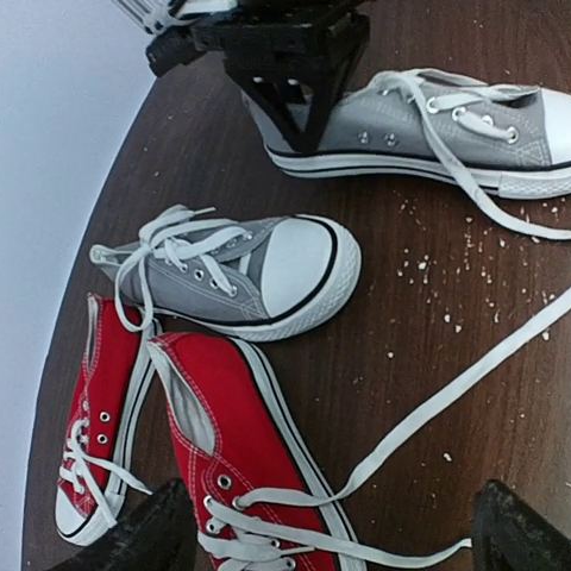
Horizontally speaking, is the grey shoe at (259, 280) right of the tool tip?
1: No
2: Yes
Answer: 1
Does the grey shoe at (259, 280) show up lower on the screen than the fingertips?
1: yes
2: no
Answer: 2
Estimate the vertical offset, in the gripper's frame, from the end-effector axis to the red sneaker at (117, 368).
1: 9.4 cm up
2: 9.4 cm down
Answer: 2
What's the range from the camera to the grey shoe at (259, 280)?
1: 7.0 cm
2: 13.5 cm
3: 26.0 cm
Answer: 3
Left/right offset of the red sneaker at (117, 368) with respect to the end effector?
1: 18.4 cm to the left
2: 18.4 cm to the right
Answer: 1
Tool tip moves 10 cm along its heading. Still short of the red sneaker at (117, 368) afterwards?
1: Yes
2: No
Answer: 1
